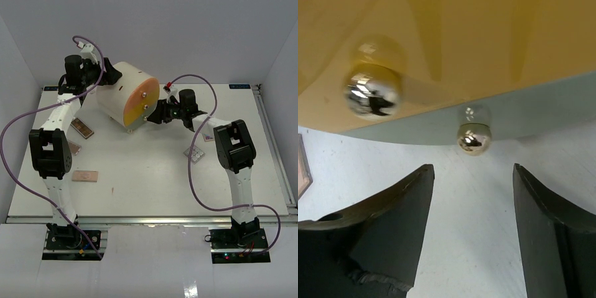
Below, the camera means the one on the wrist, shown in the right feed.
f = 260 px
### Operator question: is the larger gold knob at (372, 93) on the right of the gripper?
No

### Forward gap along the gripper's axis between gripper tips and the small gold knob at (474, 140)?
Approx. 1.3 cm

